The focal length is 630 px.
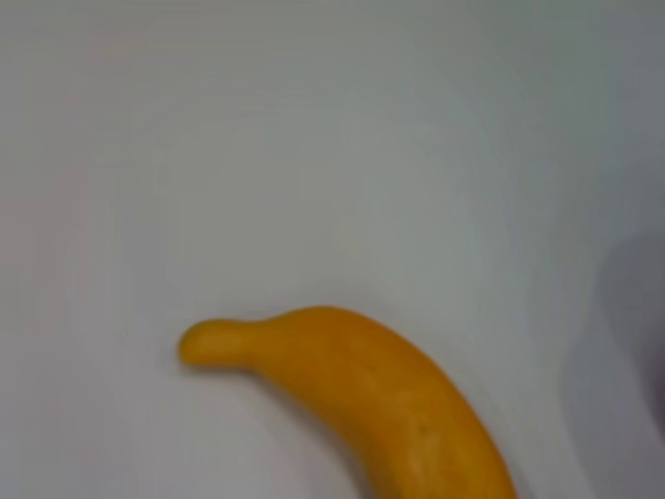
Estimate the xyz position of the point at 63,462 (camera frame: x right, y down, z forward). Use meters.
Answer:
(-0.082, 0.066, 0.200)

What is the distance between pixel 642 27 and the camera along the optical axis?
356 mm

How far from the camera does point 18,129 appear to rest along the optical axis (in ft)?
0.907

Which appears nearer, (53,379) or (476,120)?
(53,379)

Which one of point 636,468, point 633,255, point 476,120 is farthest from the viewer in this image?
point 476,120

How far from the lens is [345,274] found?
9.71 inches

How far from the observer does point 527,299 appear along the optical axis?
0.248 metres

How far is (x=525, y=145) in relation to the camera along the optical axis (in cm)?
29.6

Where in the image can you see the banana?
(363, 404)

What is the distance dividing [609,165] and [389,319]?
5.37 inches

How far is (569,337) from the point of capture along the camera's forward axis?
0.787 feet

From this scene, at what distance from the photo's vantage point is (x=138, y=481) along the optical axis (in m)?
0.199

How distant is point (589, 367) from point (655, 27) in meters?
0.226

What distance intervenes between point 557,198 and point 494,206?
30 millimetres

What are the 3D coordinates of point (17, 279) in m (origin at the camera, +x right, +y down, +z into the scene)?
(-0.113, 0.010, 0.235)

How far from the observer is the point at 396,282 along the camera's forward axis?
0.809 ft

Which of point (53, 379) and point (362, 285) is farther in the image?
point (362, 285)

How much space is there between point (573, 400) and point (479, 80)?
167 millimetres
